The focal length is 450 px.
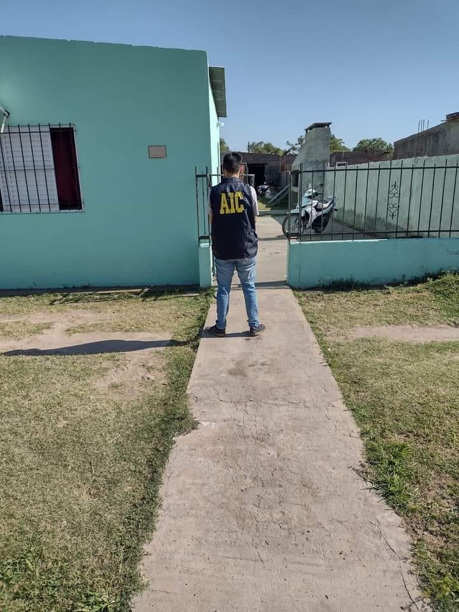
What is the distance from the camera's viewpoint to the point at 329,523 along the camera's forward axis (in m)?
2.26

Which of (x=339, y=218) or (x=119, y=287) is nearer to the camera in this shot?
(x=119, y=287)

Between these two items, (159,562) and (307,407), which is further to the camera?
(307,407)

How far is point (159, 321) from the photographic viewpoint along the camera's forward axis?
5469 millimetres

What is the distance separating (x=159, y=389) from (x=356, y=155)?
104 ft

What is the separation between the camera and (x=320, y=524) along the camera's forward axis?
2.25 meters

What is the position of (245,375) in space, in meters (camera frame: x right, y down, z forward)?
(0.14, 0.60, 3.87)

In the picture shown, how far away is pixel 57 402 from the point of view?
3.53 m

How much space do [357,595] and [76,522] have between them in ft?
4.50

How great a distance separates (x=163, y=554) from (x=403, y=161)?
33.7ft

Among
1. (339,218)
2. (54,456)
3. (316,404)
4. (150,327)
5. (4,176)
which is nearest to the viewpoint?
(54,456)

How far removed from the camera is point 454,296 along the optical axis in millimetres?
6016

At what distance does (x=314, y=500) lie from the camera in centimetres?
241

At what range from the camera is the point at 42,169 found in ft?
22.2

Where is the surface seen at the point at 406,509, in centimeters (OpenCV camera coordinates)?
(91, 104, 231)

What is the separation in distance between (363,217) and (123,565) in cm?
1259

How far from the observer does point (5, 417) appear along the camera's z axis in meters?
3.33

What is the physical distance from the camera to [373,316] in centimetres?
551

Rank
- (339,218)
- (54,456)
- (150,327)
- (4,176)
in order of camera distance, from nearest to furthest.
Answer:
(54,456)
(150,327)
(4,176)
(339,218)

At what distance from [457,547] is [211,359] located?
8.22 ft

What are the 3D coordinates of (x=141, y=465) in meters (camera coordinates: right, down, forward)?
(-0.53, 0.96, 2.72)

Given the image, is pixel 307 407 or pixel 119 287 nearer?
pixel 307 407

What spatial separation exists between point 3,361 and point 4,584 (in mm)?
2746
